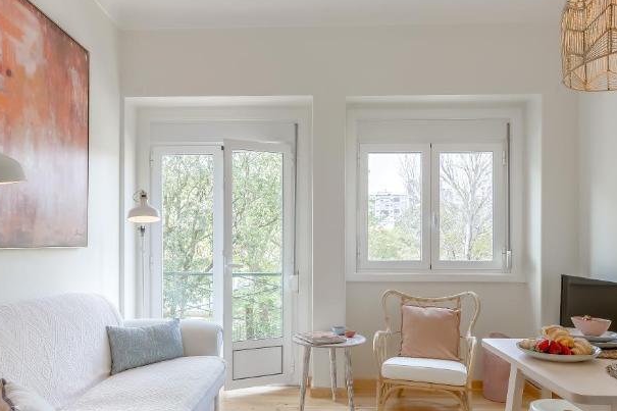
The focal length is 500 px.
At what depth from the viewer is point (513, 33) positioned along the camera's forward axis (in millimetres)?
4129

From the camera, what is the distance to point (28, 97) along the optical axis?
2.66 meters

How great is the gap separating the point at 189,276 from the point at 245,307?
66cm

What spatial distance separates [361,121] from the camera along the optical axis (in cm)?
445

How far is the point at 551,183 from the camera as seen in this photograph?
4.06 metres

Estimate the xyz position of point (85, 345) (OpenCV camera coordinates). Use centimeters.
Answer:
(-124, 78, 267)

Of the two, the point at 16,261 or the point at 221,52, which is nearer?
the point at 16,261

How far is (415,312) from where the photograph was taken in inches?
147

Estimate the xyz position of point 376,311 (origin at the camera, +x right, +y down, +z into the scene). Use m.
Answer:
(0.58, 0.91, 4.21)

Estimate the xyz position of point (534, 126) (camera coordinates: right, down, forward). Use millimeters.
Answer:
(1841, -622, 4204)

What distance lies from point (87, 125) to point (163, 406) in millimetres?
2047

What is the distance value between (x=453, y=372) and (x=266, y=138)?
245cm

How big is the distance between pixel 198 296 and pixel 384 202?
1.84 m

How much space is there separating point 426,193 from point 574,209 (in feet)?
3.79

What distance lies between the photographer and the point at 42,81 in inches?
112

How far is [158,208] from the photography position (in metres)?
4.41

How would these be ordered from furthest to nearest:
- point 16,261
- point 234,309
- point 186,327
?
point 234,309, point 186,327, point 16,261

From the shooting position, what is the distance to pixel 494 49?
4.13 metres

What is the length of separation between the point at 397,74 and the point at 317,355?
2331 millimetres

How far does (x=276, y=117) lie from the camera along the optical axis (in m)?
4.43

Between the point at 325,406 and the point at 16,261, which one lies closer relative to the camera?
the point at 16,261

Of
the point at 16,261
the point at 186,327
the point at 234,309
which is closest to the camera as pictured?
the point at 16,261

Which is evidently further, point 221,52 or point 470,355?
point 221,52
